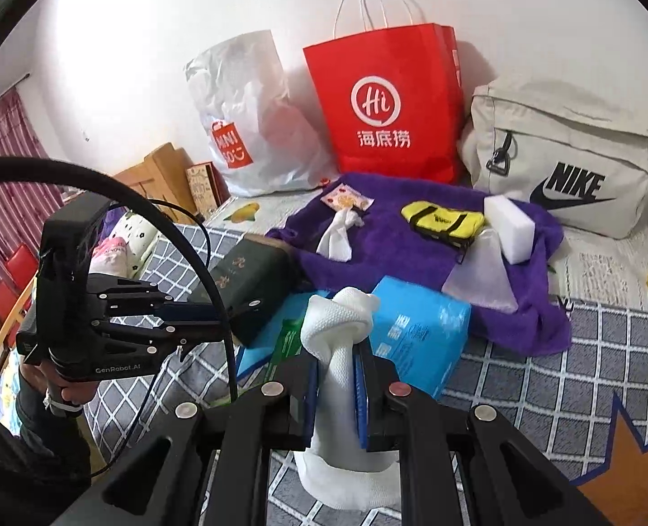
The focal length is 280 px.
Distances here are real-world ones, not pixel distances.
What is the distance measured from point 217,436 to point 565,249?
1.360ft

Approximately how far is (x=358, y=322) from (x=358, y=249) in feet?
0.865

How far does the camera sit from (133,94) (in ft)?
2.621

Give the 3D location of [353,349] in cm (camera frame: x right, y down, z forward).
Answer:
(1.2, 3.5, 10.7)

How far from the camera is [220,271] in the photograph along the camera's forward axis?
320 millimetres

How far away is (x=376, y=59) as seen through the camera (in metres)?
0.326

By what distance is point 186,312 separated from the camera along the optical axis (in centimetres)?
21.4

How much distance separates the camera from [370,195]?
0.452 meters

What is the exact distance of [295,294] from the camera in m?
0.347

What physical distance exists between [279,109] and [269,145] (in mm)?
73

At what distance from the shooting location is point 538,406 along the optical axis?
16.2 centimetres

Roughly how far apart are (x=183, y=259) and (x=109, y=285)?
0.303 metres

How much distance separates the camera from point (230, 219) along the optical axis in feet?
1.804

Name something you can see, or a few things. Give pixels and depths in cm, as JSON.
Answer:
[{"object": "blue pack", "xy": [421, 341], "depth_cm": 19.2}, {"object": "white sock", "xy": [340, 319], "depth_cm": 10.8}, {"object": "bed", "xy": [557, 364], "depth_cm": 17.9}, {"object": "purple towel", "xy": [399, 246], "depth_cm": 35.2}]

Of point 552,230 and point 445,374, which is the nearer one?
point 445,374

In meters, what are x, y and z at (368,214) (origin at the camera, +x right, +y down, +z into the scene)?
(0.069, -0.075, 0.423)

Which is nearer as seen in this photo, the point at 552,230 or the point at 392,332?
the point at 392,332

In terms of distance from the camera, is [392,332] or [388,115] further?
[388,115]
